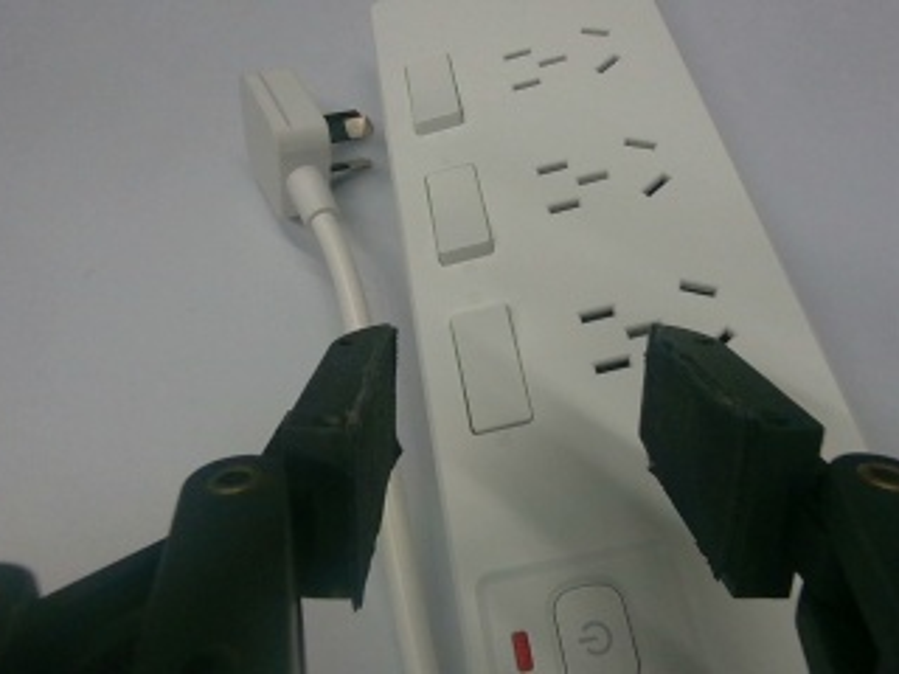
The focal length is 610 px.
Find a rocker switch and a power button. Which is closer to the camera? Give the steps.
Rocker switch: pixel (493, 369), depth ~ 13.8 cm
Power button: pixel (591, 636), depth ~ 11.0 cm
Depths: 11.0 < 13.8
Closer to the camera: power button
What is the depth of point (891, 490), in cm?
6.4
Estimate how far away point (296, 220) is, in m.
0.20
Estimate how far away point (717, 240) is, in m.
0.14
